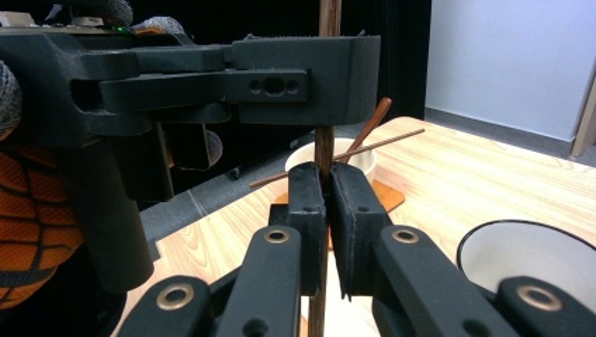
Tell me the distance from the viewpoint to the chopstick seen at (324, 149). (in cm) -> About 11.6cm
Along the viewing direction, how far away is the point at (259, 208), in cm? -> About 46.2cm
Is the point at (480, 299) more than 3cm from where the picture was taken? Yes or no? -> Yes
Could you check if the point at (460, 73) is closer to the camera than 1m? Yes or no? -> No
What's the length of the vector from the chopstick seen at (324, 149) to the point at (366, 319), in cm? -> About 23.2cm
